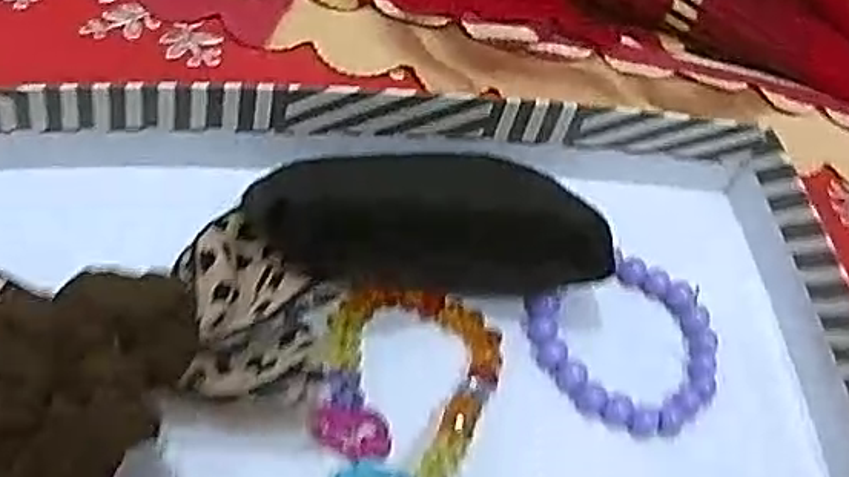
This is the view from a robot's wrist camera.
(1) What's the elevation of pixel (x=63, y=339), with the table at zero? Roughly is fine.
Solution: approx. 5 cm
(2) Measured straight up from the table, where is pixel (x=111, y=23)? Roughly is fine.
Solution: approx. 0 cm
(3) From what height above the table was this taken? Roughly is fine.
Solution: approx. 24 cm
